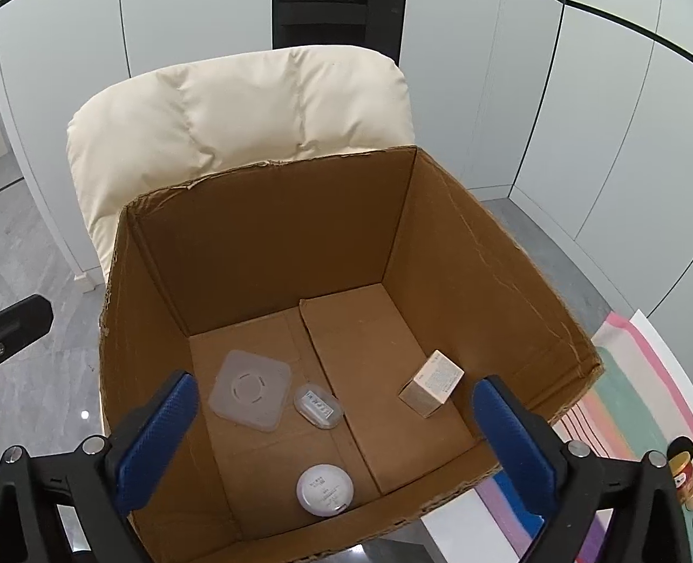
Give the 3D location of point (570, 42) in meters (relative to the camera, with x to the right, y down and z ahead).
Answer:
(0.902, -0.937, 0.826)

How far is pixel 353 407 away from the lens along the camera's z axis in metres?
0.351

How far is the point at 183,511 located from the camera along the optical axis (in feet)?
0.542

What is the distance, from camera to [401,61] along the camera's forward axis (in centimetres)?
82.5

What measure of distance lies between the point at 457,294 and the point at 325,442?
8.22 inches

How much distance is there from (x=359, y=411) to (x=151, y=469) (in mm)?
304

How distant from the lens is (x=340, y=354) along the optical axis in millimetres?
392

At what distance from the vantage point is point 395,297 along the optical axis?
452 mm

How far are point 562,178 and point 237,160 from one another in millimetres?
1319

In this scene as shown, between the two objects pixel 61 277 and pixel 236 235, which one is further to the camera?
pixel 61 277

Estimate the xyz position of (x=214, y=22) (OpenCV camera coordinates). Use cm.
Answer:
(-30.9, -62.4, 56.9)

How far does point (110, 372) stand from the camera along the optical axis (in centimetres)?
14.7

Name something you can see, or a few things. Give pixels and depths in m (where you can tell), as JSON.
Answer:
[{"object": "label", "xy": [319, 406], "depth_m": 0.335}, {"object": "square translucent lid", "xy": [251, 389], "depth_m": 0.327}, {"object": "cream padded chair", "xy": [246, 102], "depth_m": 0.394}, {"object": "open cardboard box", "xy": [440, 243], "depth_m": 0.332}, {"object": "striped cloth", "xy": [656, 426]}, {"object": "small beige carton", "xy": [432, 383], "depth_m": 0.328}]

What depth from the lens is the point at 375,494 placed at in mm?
292

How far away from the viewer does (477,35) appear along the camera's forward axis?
2.662ft

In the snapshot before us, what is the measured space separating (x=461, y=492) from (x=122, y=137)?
0.468m

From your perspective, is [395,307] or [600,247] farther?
[600,247]

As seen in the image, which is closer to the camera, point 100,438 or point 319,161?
point 100,438
